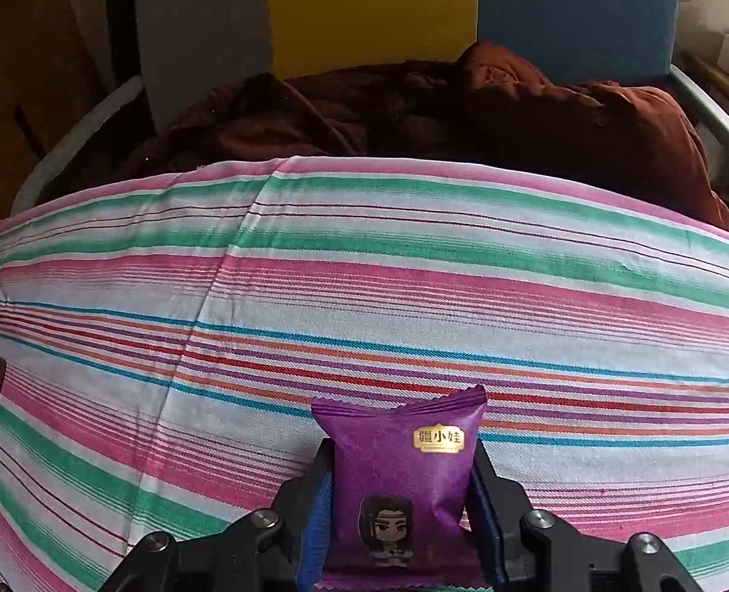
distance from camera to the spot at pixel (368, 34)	549 mm.
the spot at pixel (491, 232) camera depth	173 mm.
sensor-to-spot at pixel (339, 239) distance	179 mm.
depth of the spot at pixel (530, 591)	53 mm.
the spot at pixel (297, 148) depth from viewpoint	416 mm.
